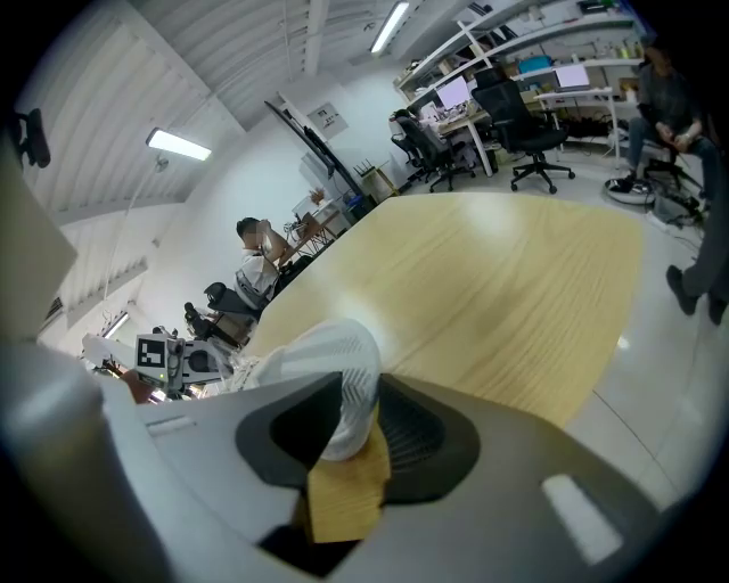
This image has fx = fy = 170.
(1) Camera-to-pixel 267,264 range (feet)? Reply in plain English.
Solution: I'd say 5 ft.
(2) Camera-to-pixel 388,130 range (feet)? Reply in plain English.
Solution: I'd say 8 ft.
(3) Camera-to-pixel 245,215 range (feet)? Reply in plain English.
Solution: I'd say 8 ft.
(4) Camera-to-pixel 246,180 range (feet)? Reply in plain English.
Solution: I'd say 8 ft.
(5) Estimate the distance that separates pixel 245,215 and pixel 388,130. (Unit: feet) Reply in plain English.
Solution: Best guess: 10 ft.
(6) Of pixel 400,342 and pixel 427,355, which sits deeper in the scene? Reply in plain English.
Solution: It would be pixel 400,342.
